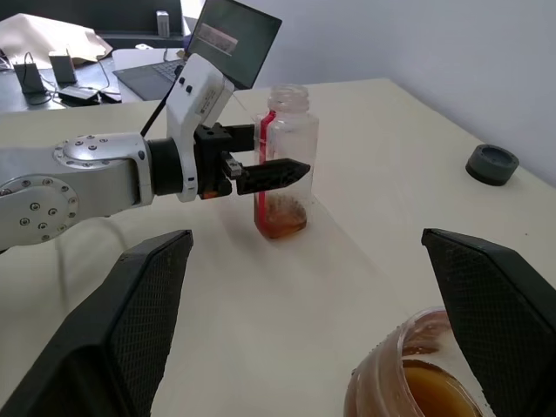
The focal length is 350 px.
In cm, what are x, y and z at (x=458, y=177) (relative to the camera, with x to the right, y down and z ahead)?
(29.0, -5.0, 54.8)

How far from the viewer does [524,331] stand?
6.4 cm

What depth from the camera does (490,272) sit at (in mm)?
73

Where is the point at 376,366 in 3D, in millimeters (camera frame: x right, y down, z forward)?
(41, 66, 144)

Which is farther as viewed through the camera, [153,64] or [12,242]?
[153,64]

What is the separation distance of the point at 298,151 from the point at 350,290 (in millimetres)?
153

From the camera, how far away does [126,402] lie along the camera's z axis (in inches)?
2.39

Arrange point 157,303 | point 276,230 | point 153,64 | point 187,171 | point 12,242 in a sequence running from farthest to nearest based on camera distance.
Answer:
point 153,64, point 276,230, point 187,171, point 12,242, point 157,303

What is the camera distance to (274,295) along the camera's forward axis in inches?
13.24

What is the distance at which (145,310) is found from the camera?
68 mm

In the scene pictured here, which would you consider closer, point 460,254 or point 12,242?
point 460,254

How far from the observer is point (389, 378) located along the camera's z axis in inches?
5.18

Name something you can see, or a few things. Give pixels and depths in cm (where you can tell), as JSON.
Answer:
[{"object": "bottle", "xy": [294, 137], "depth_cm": 31.9}, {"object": "wine glass", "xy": [409, 374]}]

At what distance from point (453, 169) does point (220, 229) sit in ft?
1.328

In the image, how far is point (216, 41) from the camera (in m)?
1.038

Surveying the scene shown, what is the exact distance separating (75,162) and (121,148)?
0.035 meters

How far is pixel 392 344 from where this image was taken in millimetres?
141
